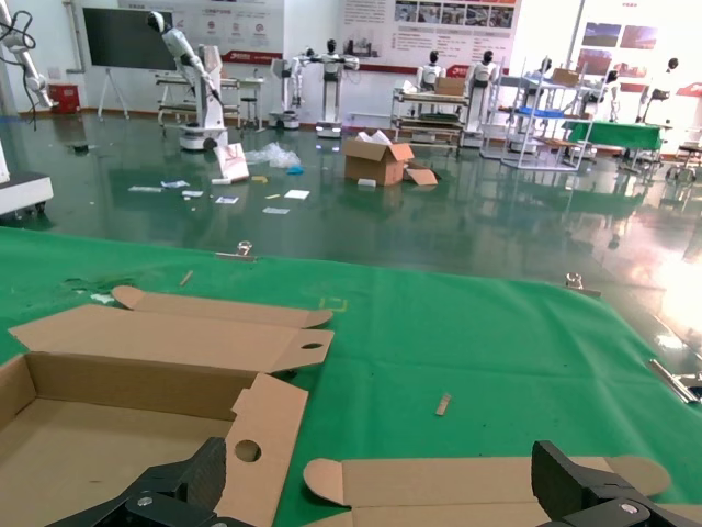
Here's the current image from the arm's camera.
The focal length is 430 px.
The spot at (x=182, y=205) is how far from the camera?
A. 3.30 metres
B. 2.10 metres
A
What's the distance from my viewpoint to the spot at (x=363, y=182)?
A. 2.84 metres
B. 4.08 metres
C. 1.98 metres
B
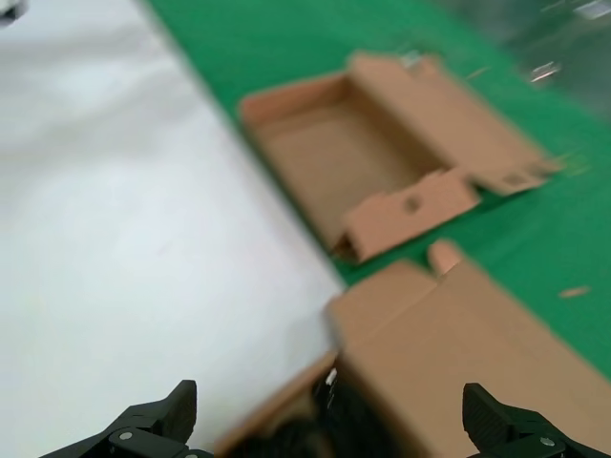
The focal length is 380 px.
The spot at (x=189, y=253) is how far from the camera?
A. 0.39 metres
B. 0.20 metres
A
What's the distance from my viewpoint to the spot at (x=120, y=15)?
A. 0.64 metres
B. 0.37 metres
A
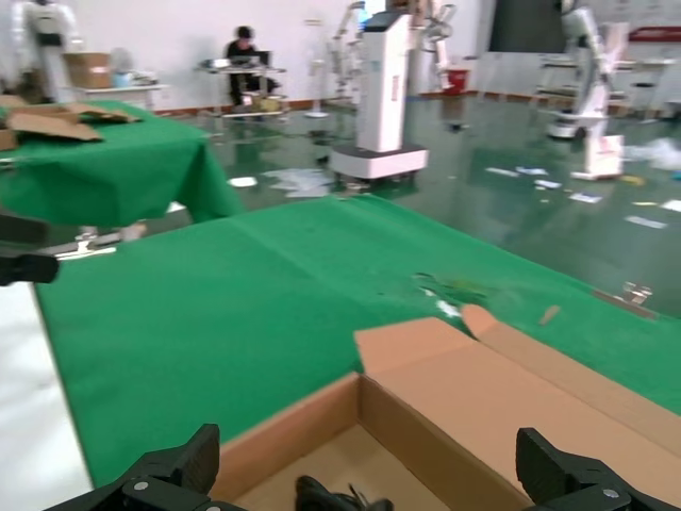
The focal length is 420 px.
The spot at (x=40, y=69) is how far from the camera?
A. 3.84 metres
B. 1.86 metres
C. 16.31 metres
D. 7.92 metres
A
What's the distance from my viewpoint to the spot at (x=561, y=104)?
A. 5.22 metres
B. 2.47 metres
A
